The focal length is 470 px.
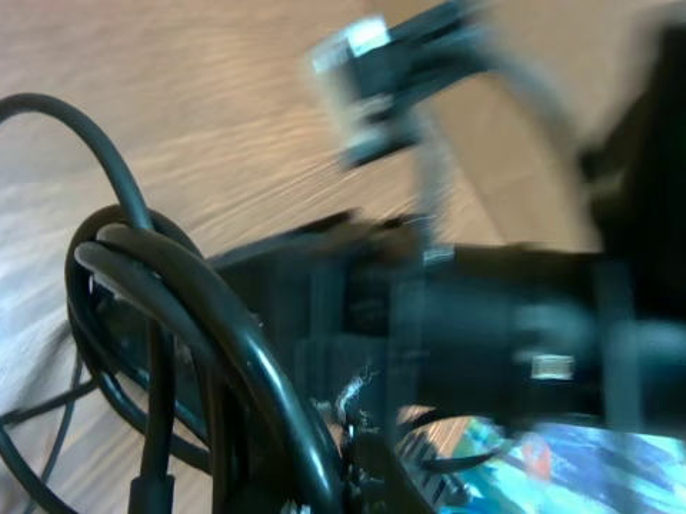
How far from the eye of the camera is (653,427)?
135mm

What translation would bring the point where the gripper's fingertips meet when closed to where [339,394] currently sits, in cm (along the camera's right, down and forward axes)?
(0.1, 0.1, 2.1)

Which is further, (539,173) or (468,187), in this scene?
(468,187)

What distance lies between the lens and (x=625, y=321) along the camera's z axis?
12.9cm

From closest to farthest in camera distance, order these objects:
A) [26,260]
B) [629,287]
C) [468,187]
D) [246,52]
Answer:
1. [629,287]
2. [26,260]
3. [246,52]
4. [468,187]

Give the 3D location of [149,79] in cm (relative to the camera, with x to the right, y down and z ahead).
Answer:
(-17.6, -16.2, 41.9)

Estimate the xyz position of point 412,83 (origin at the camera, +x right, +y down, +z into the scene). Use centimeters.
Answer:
(2.0, -5.1, 13.6)

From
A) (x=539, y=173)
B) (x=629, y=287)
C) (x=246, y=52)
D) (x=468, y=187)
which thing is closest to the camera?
(x=629, y=287)

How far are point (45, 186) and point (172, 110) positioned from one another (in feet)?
0.46

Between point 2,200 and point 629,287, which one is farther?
point 2,200

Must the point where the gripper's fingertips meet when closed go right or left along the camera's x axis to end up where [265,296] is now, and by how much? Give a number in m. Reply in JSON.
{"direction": "left", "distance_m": 0.018}

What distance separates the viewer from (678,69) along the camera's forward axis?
0.10 metres

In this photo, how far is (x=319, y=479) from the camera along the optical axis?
0.07 meters

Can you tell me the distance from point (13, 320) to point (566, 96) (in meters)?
0.67

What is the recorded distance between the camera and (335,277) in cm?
11.7

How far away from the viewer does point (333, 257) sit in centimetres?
11.9

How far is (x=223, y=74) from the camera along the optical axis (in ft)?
1.58

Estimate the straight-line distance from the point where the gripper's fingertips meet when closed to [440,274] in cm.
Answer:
6.3

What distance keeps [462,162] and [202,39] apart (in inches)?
17.67

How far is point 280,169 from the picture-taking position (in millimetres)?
491

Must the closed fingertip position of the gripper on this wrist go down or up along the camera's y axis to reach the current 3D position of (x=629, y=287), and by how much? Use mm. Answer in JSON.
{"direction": "up", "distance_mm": 25}

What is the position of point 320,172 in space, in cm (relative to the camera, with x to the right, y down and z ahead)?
(-2.5, -9.7, 53.1)

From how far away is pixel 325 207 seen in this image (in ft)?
1.69

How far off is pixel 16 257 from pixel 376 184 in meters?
0.40

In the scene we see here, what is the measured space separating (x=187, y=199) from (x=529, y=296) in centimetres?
33.5

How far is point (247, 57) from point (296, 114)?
0.08m
